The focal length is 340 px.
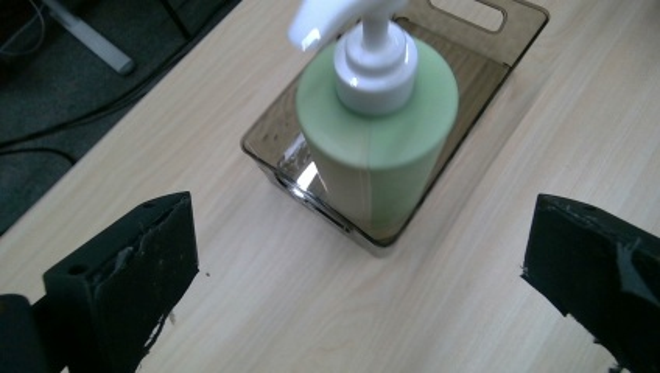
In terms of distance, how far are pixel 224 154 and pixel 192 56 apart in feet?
0.495

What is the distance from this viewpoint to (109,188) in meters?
0.380

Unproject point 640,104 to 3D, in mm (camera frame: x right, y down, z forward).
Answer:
(313, -83, 338)

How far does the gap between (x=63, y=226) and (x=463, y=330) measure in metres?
0.427

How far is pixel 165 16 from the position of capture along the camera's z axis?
50.24 inches

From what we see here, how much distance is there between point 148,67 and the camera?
1211 millimetres

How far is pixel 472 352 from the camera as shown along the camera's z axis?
0.285 metres

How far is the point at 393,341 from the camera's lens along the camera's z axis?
295 millimetres

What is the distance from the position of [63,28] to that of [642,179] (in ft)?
5.878

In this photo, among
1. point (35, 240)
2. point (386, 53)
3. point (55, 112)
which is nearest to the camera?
point (386, 53)

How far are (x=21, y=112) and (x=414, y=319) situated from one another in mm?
1560

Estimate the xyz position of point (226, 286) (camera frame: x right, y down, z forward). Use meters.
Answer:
(-0.101, 0.097, 0.328)

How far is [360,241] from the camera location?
30.7cm

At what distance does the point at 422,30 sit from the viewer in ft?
1.297

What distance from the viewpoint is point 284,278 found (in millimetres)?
324

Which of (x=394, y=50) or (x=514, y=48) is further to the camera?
(x=514, y=48)

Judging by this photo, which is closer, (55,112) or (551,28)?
(551,28)

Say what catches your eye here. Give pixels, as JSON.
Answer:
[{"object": "smoky clear tray", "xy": [498, 59]}]
